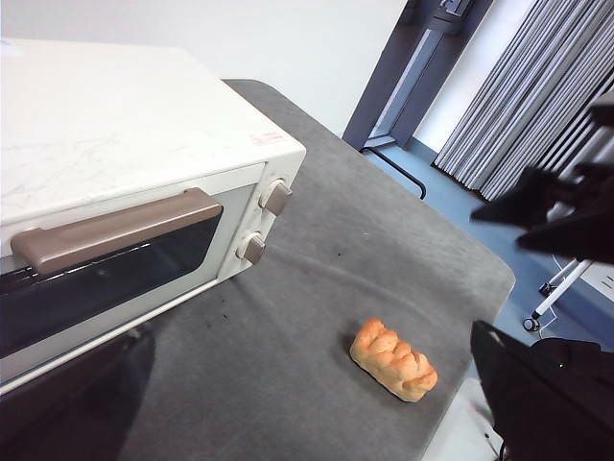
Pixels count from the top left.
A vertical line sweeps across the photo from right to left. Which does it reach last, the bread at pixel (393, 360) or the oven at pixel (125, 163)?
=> the oven
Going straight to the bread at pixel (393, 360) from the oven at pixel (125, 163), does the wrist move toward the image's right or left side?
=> right
